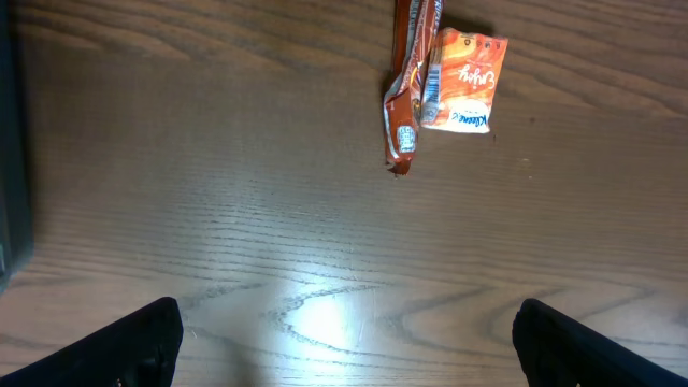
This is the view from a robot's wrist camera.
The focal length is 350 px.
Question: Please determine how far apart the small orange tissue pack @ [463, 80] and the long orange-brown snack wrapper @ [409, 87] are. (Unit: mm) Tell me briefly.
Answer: Approximately 43 mm.

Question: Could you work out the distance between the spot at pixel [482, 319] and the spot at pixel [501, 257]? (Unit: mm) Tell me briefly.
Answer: Around 68 mm, point to point.

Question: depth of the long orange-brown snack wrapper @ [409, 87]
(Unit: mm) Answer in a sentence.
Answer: It's roughly 254 mm from the lens.

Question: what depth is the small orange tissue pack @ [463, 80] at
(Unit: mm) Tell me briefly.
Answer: 259 mm from the camera.

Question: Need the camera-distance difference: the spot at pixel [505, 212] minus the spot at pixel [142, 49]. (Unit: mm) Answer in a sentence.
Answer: The spot at pixel [505, 212] is farther by 71 mm.

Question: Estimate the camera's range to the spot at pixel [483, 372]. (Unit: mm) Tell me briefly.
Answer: Estimated at 365 mm.

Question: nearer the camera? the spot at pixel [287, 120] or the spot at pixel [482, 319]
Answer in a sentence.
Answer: The spot at pixel [287, 120] is closest.

